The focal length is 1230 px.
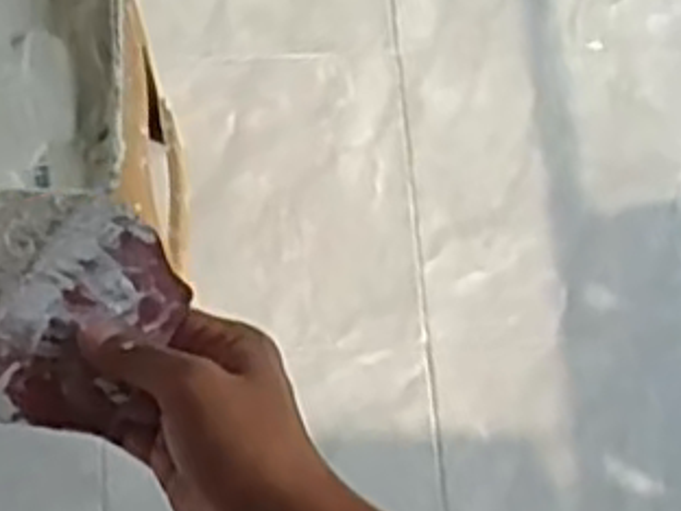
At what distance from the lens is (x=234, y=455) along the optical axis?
1.451ft

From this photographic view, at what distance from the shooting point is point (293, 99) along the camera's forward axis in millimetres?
1572

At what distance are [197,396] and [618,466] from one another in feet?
3.632

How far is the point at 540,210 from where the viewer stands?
1.553m

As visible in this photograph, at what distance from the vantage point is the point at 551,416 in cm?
147.8

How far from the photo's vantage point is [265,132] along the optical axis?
5.092ft

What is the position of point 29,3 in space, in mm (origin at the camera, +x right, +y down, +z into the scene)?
(-276, -223, 1068)

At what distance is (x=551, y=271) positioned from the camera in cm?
153.3

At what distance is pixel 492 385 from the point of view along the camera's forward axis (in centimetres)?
148.3

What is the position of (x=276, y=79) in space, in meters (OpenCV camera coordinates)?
(-0.086, -0.223, 1.580)

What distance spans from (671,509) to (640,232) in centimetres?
33.5

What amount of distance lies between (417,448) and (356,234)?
0.271 meters

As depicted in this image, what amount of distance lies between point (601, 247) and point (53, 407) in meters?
1.157

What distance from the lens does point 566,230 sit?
1.557m

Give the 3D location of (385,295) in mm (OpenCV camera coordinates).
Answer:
(50, 50, 1504)

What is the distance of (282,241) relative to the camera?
1.513m

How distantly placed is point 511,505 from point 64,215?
1.028 metres

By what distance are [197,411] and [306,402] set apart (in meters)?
0.998
